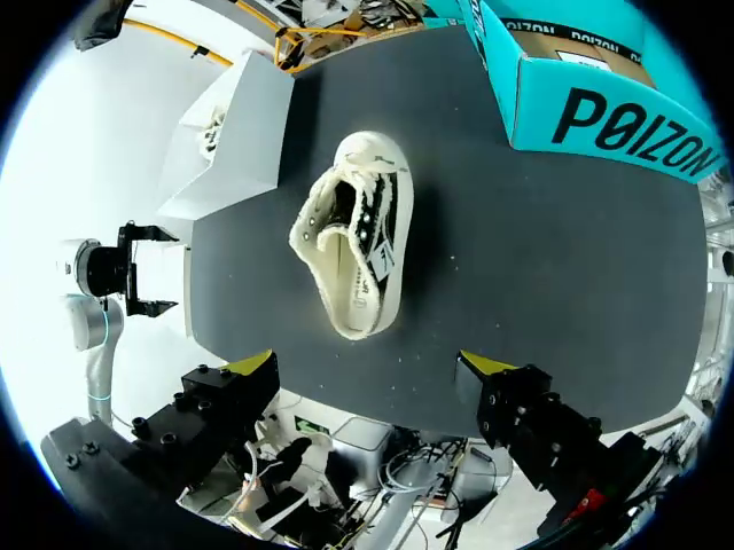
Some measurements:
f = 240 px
* **viewer distance to the surface at (359, 94):** 33 centimetres
* **spatial distance the surface at (359, 94) to the white shoebox near (228, 139):** 23 centimetres
* **depth separation the shoe near (354, 236) to the white shoebox near (228, 139):** 8 centimetres
* **the surface at (497, 369) depth:** 8 centimetres
* **the surface at (195, 190) distance from lens:** 35 centimetres
* **the surface at (221, 331) depth value:** 49 centimetres
